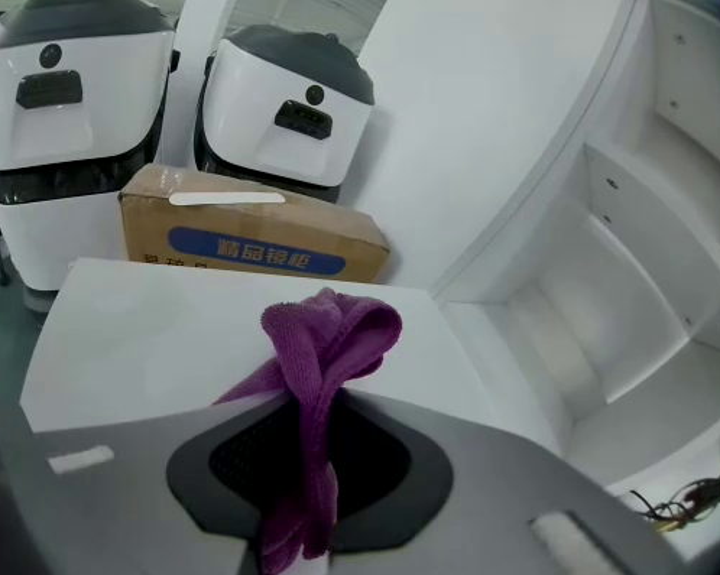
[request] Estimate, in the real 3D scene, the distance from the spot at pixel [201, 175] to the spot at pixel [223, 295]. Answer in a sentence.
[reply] distance from the spot at pixel [201, 175] to the spot at pixel [223, 295] is roughly 40.0 centimeters
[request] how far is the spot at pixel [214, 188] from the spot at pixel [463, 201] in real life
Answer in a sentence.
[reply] A straight line from the spot at pixel [463, 201] to the spot at pixel [214, 188] would be 55.7 centimeters long.
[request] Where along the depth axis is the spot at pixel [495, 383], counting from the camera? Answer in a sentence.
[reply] In this image, the depth of the spot at pixel [495, 383] is roughly 22.3 centimeters.
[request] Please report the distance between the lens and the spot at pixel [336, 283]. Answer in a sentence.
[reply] Along the camera's viewing axis, the spot at pixel [336, 283] is 20.7 centimeters out.
